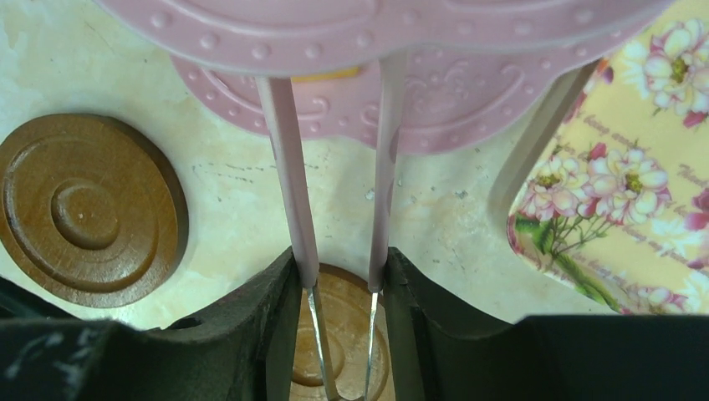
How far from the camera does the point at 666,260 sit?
0.578 ft

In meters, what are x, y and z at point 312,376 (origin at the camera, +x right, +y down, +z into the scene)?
(-0.025, 0.101, 0.209)

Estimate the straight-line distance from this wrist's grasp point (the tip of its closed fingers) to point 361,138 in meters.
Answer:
0.06

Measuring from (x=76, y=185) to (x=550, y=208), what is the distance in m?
0.25

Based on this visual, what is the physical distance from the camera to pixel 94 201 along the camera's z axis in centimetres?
19.6

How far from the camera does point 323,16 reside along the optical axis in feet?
0.22

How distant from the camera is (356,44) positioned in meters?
0.07

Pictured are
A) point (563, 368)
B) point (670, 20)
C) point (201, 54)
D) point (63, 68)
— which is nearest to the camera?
point (563, 368)

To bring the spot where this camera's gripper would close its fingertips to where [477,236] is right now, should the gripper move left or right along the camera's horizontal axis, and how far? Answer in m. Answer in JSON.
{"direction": "right", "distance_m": 0.067}

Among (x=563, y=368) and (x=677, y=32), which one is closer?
(x=563, y=368)

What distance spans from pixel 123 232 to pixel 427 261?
16.7 centimetres

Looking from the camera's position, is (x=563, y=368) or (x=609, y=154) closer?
(x=563, y=368)

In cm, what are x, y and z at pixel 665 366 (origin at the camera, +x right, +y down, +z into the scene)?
(2.8, 1.4, 3.2)

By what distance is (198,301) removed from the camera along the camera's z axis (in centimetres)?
21.2

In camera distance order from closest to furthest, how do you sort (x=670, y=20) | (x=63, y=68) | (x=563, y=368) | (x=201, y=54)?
1. (x=563, y=368)
2. (x=201, y=54)
3. (x=670, y=20)
4. (x=63, y=68)

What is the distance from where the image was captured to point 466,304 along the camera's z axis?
0.09 meters

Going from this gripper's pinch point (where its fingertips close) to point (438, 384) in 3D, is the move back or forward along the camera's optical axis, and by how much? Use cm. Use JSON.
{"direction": "back", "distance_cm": 8.8}

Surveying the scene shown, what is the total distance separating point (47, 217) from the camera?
0.20 meters

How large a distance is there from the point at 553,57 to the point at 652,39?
0.156ft

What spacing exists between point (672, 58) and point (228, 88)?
19.9cm

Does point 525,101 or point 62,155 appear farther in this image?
point 62,155

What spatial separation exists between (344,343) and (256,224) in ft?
0.27

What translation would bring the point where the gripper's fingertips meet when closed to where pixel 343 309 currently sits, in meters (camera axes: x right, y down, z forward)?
(-0.002, 0.037, 0.046)

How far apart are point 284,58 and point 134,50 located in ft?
0.51

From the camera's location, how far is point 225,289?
0.21 metres

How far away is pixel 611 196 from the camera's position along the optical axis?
17.2 centimetres

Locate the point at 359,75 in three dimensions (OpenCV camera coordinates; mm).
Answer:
(2, -58, 164)
